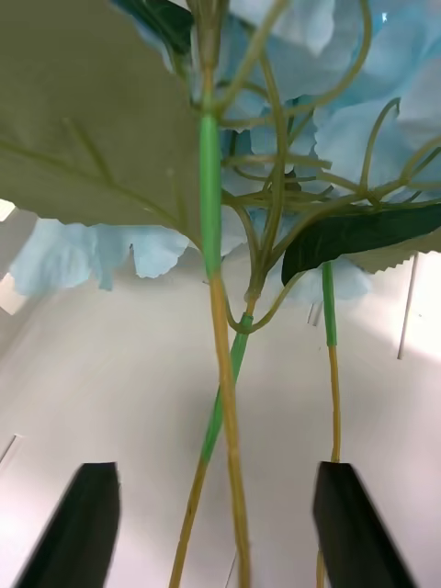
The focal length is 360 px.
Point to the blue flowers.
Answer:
(303, 110)

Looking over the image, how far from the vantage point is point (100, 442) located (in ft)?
0.531

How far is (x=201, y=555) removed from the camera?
147 millimetres

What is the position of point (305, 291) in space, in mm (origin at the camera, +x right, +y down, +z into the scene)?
(49, -1, 204)

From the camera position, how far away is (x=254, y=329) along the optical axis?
192mm

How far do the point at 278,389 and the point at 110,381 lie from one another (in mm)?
82

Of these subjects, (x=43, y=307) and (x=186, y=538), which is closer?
(x=186, y=538)

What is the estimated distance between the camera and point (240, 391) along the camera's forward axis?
17.7cm

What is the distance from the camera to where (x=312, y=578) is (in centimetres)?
14.7

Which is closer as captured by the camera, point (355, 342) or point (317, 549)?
point (317, 549)

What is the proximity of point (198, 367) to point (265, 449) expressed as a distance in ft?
0.164

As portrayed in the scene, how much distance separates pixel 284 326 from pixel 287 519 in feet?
0.295

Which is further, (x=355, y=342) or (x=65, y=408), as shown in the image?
(x=355, y=342)

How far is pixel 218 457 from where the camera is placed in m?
0.164

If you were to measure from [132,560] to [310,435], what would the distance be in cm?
9.2

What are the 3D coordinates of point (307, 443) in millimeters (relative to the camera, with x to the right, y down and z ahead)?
(42, 71, 170)

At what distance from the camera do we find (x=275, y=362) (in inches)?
7.30

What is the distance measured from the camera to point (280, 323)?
0.195 metres
